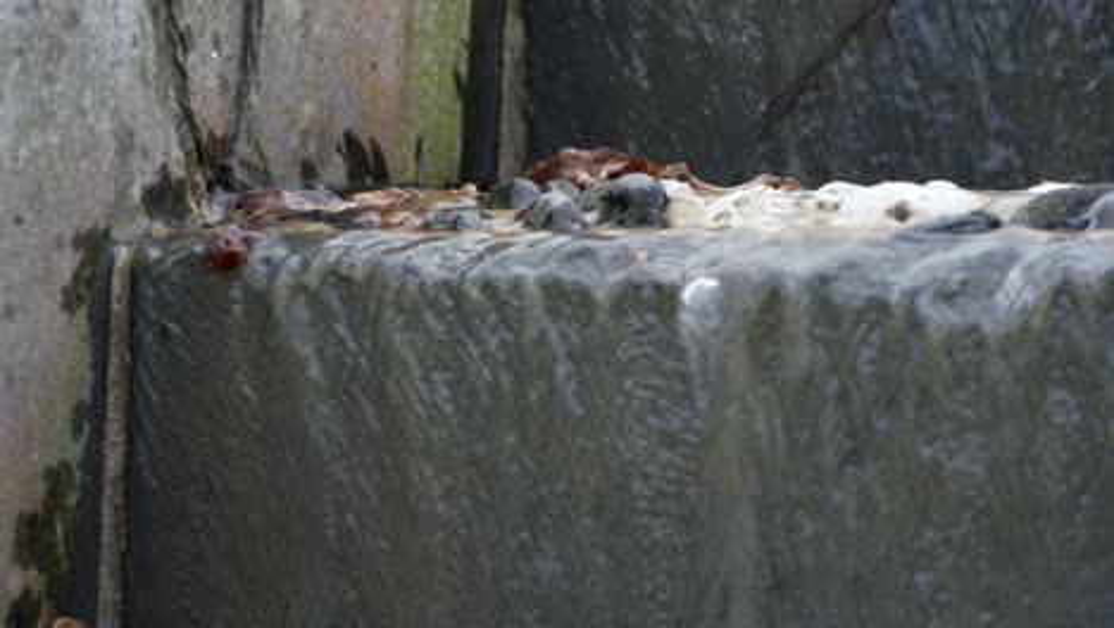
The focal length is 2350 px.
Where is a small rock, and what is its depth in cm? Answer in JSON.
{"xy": [960, 224], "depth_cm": 116.1}
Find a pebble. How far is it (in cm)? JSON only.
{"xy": [627, 201], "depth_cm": 140.1}
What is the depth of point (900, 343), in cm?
110.6
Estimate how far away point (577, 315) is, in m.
1.203
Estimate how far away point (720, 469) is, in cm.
116.2
